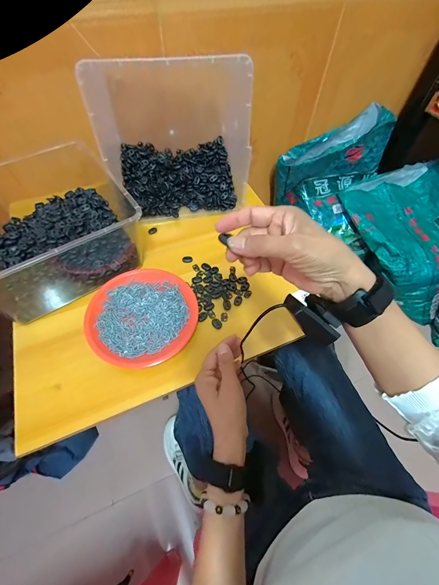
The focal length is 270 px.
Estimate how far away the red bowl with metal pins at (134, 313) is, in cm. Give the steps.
Opposite edges: (84, 318), (198, 318)
Actual size: about 21.4 cm
Size in the image = 198 - 84 = 114 px
Distance = focal length * actual size / size in the image = 270 * 21.4 / 114 = 50.7 cm
